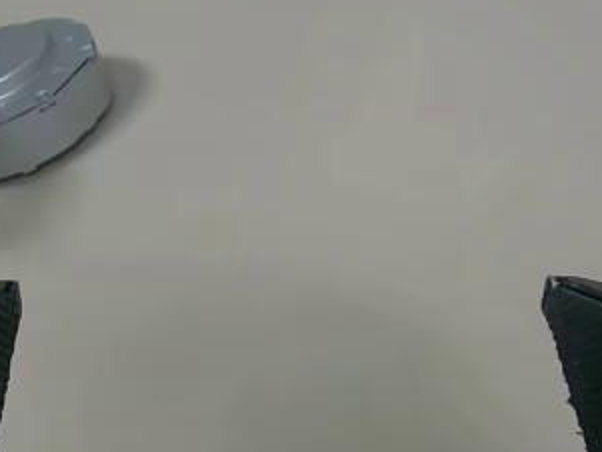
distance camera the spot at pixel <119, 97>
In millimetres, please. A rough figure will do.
~366 mm
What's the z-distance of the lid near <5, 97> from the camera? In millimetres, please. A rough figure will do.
~320 mm
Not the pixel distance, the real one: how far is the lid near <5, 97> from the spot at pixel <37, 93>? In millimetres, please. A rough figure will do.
~14 mm
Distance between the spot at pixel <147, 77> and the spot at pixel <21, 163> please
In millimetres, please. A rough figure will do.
~81 mm
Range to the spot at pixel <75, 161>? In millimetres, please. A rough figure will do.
~333 mm
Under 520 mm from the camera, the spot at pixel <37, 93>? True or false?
true
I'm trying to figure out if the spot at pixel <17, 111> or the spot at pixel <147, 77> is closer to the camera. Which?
the spot at pixel <17, 111>
